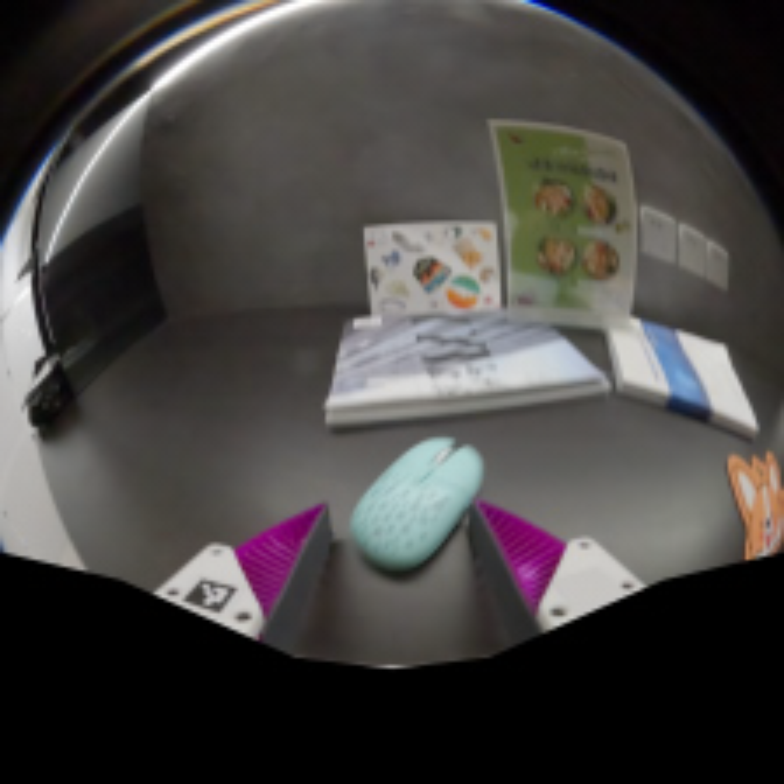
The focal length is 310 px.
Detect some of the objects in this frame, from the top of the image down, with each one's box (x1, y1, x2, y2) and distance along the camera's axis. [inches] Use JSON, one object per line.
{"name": "green food flyer", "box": [490, 119, 637, 326], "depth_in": 11.6}
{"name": "white book", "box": [326, 312, 609, 427], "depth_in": 13.3}
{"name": "mint green computer mouse", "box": [350, 438, 483, 570], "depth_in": 6.1}

